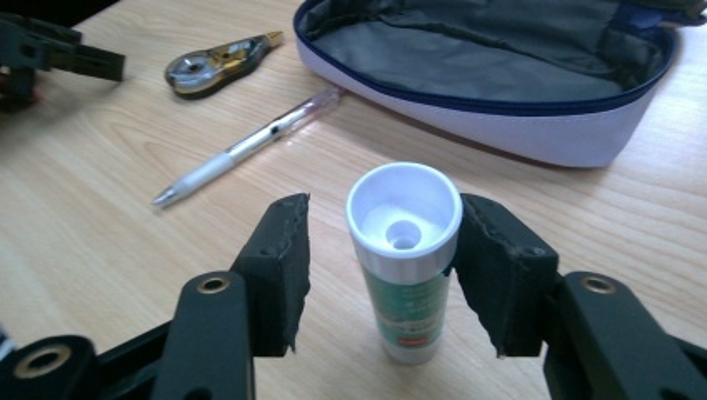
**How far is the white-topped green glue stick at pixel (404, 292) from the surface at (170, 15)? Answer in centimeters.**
roughly 42.5 cm

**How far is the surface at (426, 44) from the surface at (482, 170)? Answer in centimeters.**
roughly 12.4 cm

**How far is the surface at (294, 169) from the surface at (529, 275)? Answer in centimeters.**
roughly 17.1 cm

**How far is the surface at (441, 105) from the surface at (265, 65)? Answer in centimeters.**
roughly 17.5 cm

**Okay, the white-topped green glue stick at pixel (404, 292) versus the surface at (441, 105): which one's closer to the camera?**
the white-topped green glue stick at pixel (404, 292)

